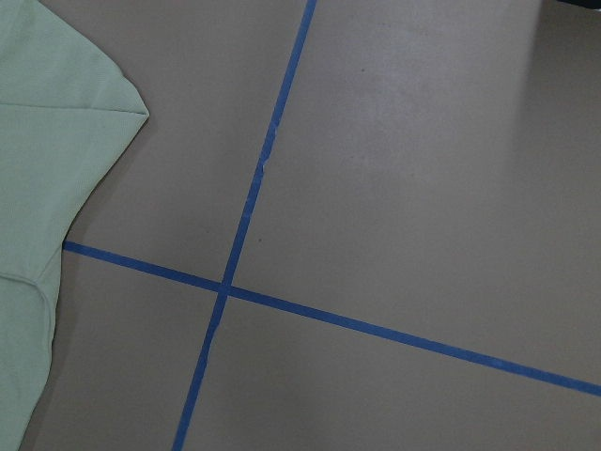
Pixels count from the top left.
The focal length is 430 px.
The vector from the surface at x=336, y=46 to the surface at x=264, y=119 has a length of 4.5 inches.
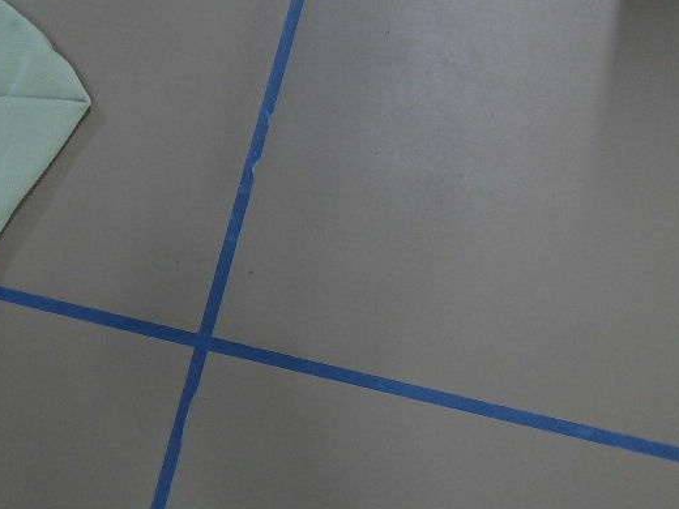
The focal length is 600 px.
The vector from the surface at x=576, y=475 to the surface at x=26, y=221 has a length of 17.3 inches.
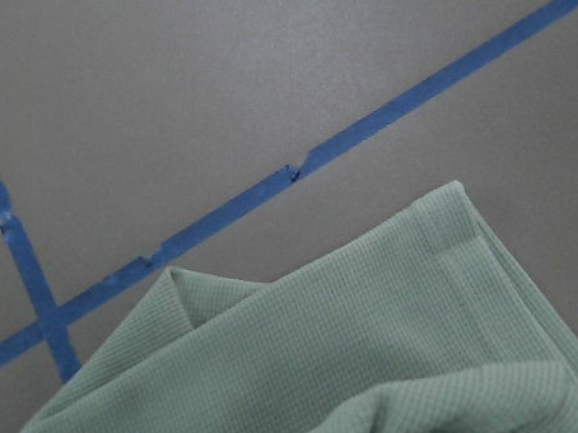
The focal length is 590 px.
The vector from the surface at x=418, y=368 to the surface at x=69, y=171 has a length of 7.3 inches.
